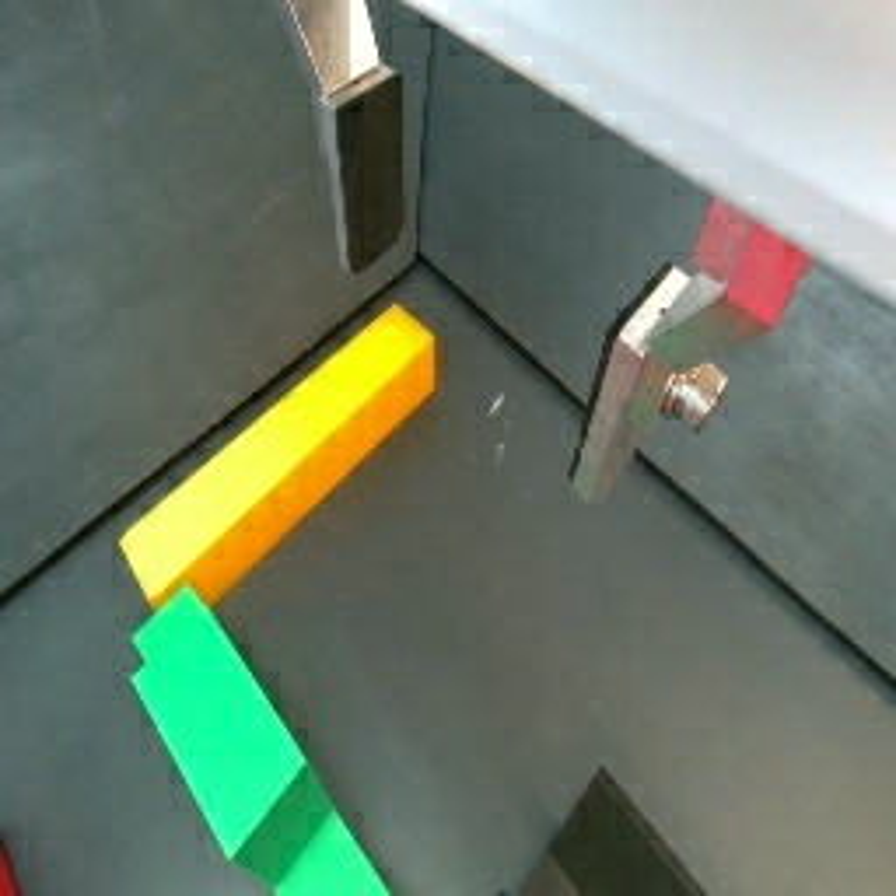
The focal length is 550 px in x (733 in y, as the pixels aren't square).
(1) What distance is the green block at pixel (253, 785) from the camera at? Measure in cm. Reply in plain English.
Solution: The green block at pixel (253, 785) is at a depth of 17.2 cm.
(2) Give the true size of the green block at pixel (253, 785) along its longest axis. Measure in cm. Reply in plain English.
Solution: The maximum extent of the green block at pixel (253, 785) is roughly 10.9 cm.
